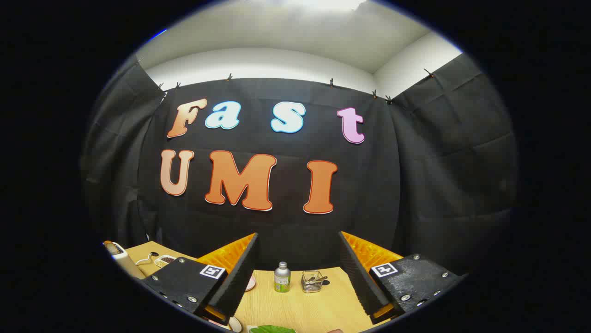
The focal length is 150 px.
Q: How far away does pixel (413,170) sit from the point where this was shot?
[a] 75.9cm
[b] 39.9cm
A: a
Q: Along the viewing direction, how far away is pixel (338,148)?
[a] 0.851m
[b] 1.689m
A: a
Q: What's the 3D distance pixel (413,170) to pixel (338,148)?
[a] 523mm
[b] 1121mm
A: a
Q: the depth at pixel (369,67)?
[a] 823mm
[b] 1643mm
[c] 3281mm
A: b
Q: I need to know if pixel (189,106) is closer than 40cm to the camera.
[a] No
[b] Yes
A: a
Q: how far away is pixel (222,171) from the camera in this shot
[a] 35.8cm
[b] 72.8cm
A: b
